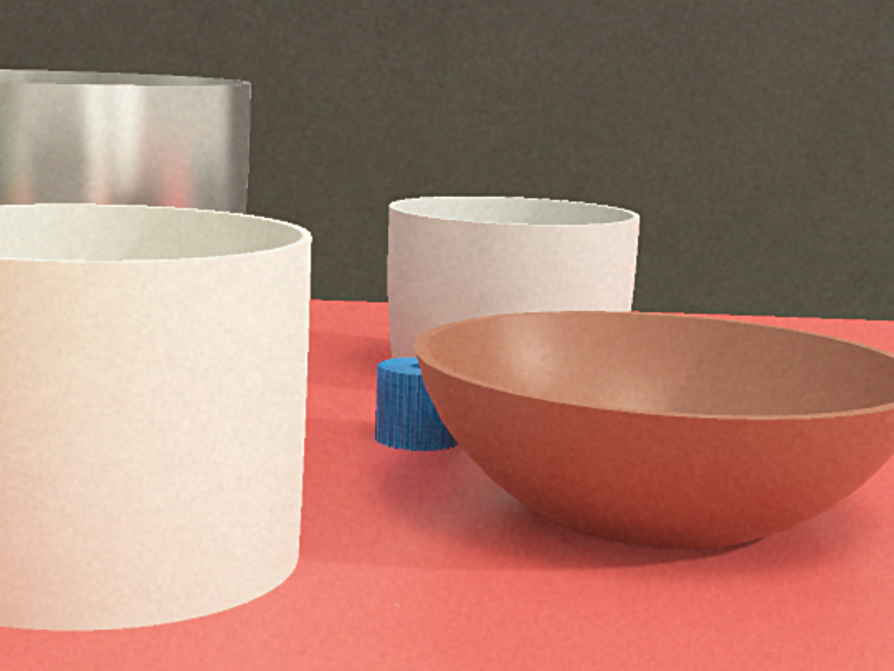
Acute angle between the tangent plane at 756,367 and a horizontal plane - 62°
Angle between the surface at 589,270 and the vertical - 1°
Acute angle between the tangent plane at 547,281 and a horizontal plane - 89°
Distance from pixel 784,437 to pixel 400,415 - 12.9 centimeters
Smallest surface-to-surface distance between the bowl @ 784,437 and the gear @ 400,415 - 1.5 centimeters
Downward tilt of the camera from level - 11°
